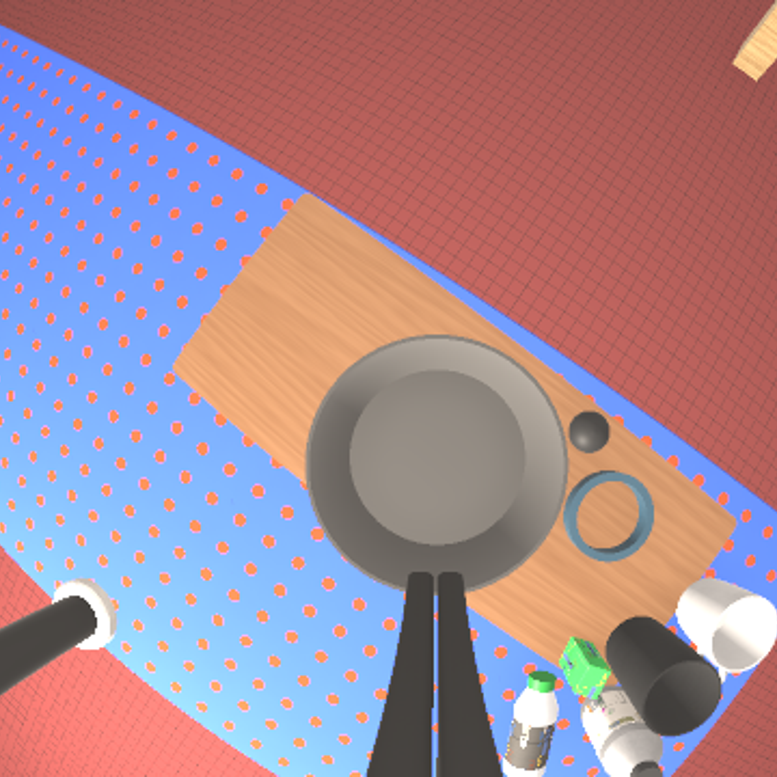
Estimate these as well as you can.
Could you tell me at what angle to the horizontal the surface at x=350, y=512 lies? 81 deg
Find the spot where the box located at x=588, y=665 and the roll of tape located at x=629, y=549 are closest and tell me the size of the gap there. 0.093 metres
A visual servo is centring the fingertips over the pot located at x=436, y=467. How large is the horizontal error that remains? 0.004 metres
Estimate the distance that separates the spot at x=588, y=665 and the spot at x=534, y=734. 0.110 metres
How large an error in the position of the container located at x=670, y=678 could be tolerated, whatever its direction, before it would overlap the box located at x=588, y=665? 0.014 metres
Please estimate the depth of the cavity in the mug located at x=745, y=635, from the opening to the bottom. 0.092 metres
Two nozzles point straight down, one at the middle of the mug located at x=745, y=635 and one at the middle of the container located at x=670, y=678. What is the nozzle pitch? 0.091 metres
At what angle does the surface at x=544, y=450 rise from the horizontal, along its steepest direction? 83 deg
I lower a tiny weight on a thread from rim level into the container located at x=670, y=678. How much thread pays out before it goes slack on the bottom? 0.130 metres
